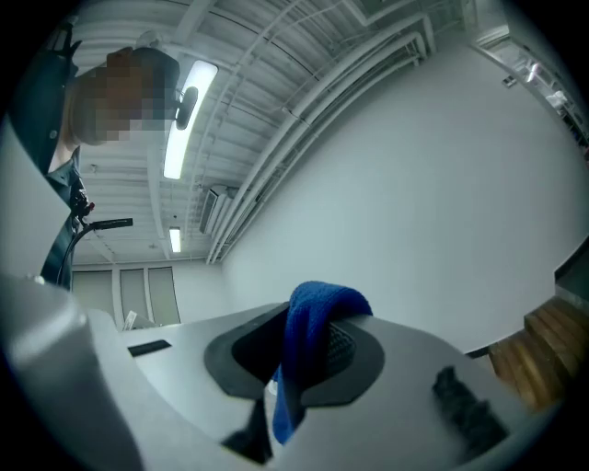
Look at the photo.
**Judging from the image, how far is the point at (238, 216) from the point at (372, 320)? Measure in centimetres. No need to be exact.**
Around 240 centimetres.

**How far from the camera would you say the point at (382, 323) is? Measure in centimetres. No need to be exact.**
6 centimetres or so.

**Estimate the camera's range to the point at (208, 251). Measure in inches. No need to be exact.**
I'd estimate 139 inches.

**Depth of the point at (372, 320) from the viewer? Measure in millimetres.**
About 69 millimetres from the camera.

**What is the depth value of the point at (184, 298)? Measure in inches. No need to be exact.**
Around 114 inches.

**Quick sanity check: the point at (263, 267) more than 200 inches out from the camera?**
No.

